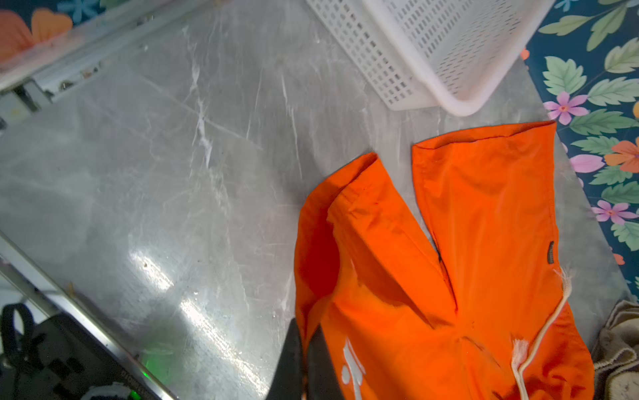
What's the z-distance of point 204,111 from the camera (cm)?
Around 24.1 cm.
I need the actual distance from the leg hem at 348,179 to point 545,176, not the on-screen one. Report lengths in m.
Approximately 0.401 m.
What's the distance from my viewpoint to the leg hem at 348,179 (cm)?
Its depth is about 28.6 cm.
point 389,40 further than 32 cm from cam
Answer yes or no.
no
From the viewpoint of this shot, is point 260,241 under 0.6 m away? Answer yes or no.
yes
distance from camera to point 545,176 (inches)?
It's 16.0 in away.
